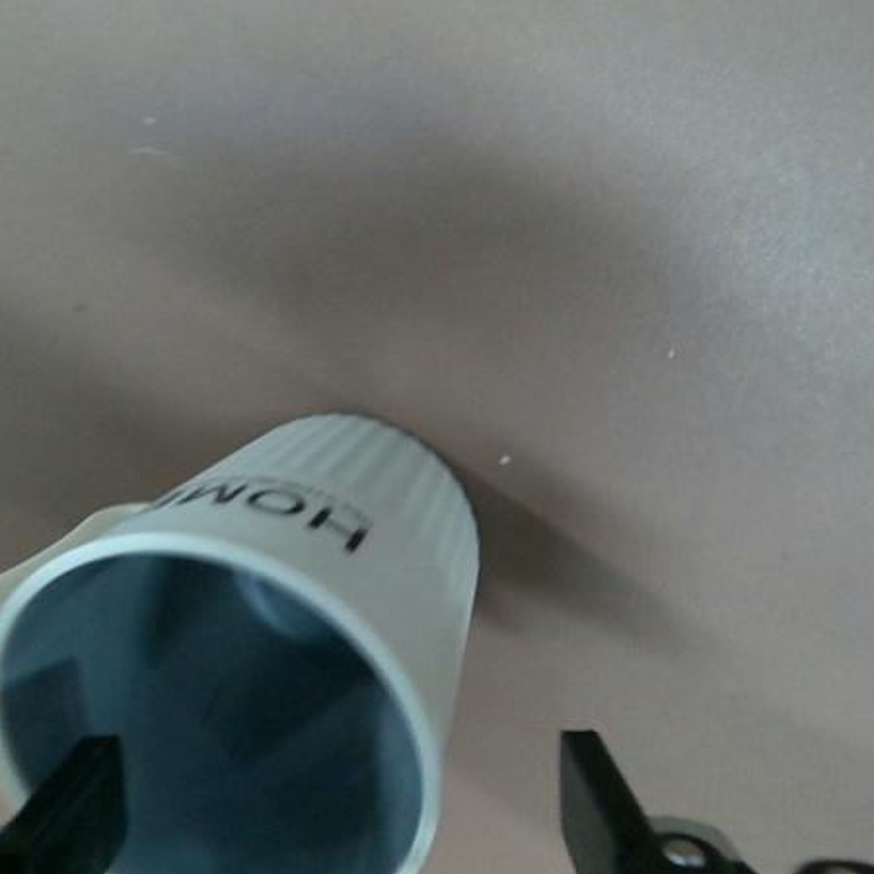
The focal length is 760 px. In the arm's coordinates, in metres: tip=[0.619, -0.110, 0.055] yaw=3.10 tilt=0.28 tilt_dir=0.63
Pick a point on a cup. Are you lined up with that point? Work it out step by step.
Cup: pixel (257, 623)
Where the gripper would land: (375, 673)
Error right in the picture ≈ -0.037 m
Error up in the picture ≈ 0.002 m
Picture right, in the arm's axes = (cos(yaw), sin(yaw)) = (cos(3.10), sin(3.10)) = (-0.999, 0.042)
Picture up, in the arm's axes = (-sin(yaw), cos(yaw)) = (-0.042, -0.999)
Move = error right × picture right + error up × picture up = -0.037 × (-0.999, 0.042) + 0.002 × (-0.042, -0.999) = (0.037, -0.004) m
Goal = tip + move = (0.619, -0.110) + (0.037, -0.004) = (0.656, -0.114) m
Distance to move = √(0.037² + (-0.004)²) = 0.037 m
Lined up (within 0.02 m)? 0.037 ≥ 0.02, so no
